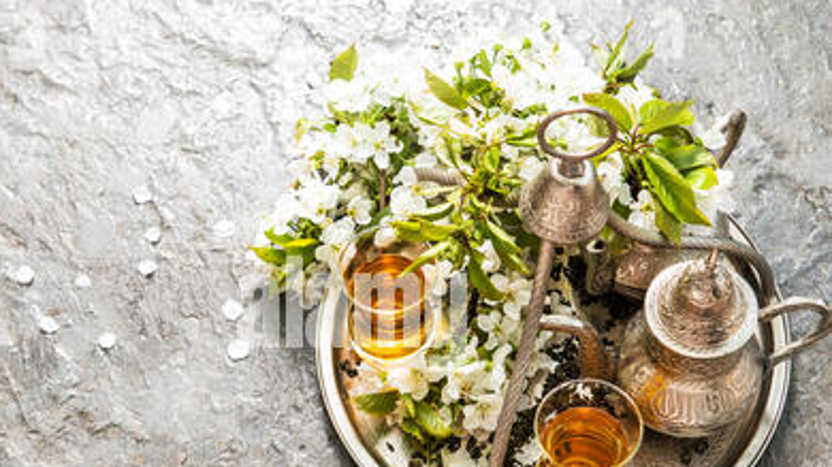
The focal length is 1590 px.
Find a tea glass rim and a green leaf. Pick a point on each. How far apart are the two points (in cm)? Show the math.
Tea glass rim: at (613, 465), depth: about 88.3 cm
Green leaf: at (673, 188), depth: about 84.7 cm
Gap in the image plane: about 15.3 cm
Depth gap = 88.3 - 84.7 = 3.6 cm
Straight-line distance = sqrt(gap in the image plane^2 + depth gap^2) = sqrt(15.3^2 + 3.6^2) = 15.7 cm
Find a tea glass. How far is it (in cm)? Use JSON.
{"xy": [585, 451], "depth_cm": 93.2}
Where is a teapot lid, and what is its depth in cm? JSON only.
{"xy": [700, 308], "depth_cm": 85.6}
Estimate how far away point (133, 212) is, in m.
1.090
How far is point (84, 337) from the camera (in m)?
1.054
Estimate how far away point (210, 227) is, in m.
1.079
